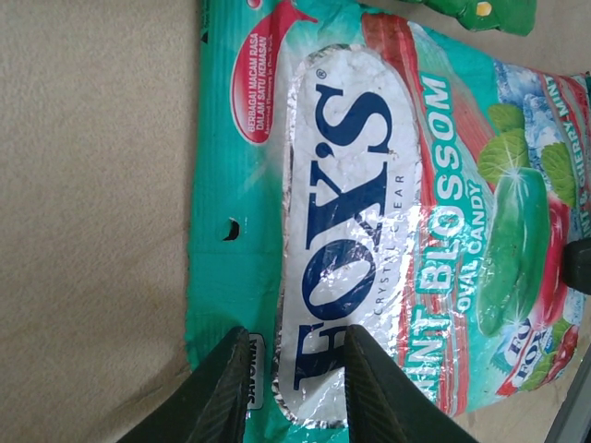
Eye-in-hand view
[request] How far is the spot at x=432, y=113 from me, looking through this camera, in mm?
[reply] ~93 millimeters
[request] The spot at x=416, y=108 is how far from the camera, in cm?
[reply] ~9.0 centimeters
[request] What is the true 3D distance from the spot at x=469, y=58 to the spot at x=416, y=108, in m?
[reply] ~0.033 meters
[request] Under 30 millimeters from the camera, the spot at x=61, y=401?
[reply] no
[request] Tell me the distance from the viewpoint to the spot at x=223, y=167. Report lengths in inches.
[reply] ~3.3 inches
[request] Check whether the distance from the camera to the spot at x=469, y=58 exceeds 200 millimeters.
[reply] no
